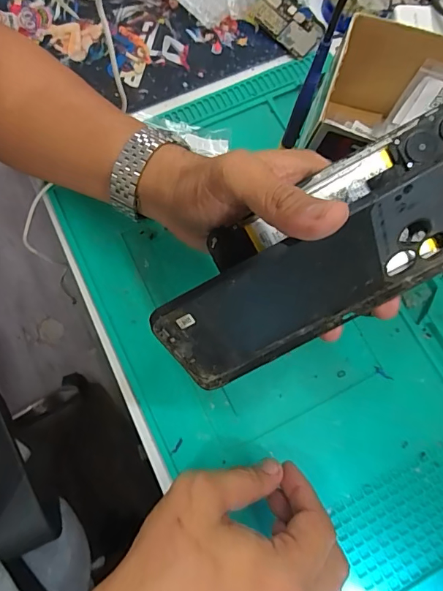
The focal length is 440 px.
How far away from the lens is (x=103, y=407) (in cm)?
107.0

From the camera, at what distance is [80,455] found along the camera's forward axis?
3.425 feet

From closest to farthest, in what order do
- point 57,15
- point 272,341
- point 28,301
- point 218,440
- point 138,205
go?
point 272,341 < point 138,205 < point 218,440 < point 57,15 < point 28,301

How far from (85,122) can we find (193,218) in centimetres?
11.2

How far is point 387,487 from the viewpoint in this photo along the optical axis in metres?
0.344

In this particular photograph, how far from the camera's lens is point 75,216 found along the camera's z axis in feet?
1.164

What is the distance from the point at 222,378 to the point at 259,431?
0.292 ft

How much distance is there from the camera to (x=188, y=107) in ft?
1.274

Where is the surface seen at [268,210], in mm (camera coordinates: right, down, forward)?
(21, -42, 213)

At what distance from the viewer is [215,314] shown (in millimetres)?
232

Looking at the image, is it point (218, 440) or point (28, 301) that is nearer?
point (218, 440)

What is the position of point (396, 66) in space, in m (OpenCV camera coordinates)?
(0.132, -0.177, 0.338)

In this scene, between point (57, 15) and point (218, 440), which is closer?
point (218, 440)

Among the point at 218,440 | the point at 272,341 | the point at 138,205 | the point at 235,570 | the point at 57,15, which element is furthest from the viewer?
the point at 57,15

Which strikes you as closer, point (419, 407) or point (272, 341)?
point (272, 341)

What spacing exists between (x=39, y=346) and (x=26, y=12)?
842 mm

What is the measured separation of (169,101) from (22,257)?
0.877 m

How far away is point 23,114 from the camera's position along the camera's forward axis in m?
0.290

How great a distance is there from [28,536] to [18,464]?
0.213ft

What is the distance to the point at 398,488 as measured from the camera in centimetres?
34.5

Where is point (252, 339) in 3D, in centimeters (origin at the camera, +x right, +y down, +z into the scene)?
(1.6, 2.4, 25.7)

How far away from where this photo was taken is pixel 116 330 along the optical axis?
339 mm

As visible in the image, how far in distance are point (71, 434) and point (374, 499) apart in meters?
0.866
